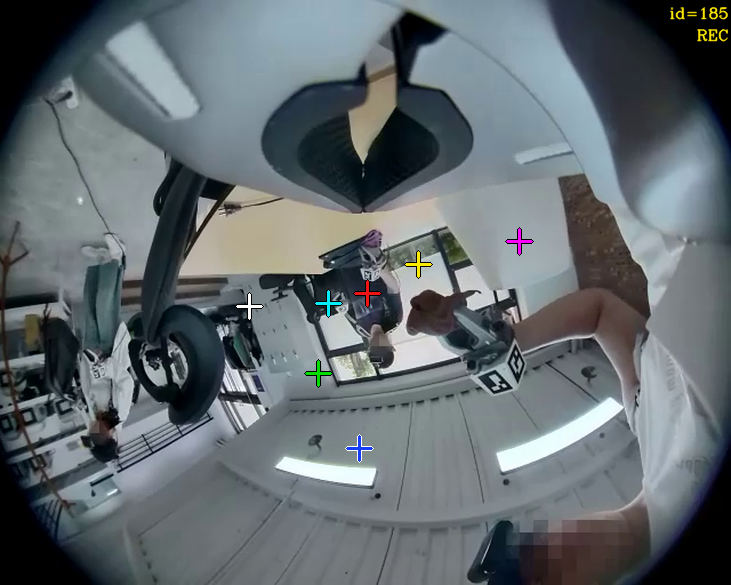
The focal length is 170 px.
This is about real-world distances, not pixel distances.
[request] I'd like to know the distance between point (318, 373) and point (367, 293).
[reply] 2.59 metres
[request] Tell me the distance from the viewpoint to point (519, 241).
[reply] 0.18 metres
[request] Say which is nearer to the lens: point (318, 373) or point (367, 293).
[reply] point (367, 293)
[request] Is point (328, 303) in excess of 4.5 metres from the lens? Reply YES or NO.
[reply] NO
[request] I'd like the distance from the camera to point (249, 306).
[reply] 2.98 metres
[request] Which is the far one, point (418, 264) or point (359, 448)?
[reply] point (418, 264)
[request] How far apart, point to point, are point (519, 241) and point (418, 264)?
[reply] 2.71 metres
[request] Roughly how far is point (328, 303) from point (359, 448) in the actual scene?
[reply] 2.04 metres
